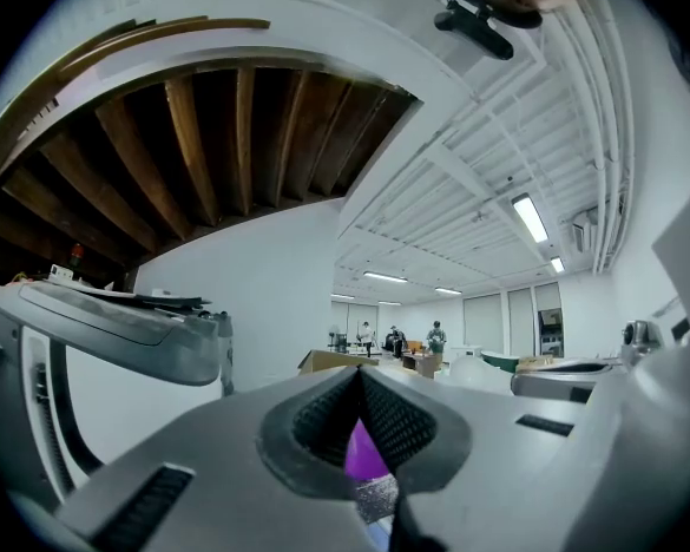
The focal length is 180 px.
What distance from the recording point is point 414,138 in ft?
3.40

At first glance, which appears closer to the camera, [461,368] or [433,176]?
[461,368]

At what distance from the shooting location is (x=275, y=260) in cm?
155.1

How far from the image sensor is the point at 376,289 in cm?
499.3

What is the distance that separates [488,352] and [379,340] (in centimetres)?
349.3

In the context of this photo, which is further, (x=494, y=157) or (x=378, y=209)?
(x=378, y=209)

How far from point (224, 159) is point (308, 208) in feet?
3.23

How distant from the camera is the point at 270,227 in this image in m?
1.55

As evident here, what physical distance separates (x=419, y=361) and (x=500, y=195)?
12.691 feet

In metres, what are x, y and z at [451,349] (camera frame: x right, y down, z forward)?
(3.197, 2.240, 4.629)

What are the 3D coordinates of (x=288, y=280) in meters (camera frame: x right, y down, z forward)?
(-0.518, 0.037, 1.594)

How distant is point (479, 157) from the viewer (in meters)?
1.24

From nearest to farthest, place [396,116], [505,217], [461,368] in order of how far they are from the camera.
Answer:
[461,368]
[396,116]
[505,217]

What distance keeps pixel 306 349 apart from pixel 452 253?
3.20 meters

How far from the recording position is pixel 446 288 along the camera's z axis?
468.6cm

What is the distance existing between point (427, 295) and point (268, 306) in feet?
16.00

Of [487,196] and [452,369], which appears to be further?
[487,196]

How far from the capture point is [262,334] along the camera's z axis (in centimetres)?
141.4

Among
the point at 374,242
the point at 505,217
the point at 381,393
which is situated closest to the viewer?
the point at 381,393

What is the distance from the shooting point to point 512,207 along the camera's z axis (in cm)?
166.8

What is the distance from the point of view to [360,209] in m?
1.93

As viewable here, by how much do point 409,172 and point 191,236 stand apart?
2.09 metres

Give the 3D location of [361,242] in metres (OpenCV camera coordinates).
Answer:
(0.274, -0.564, 2.930)
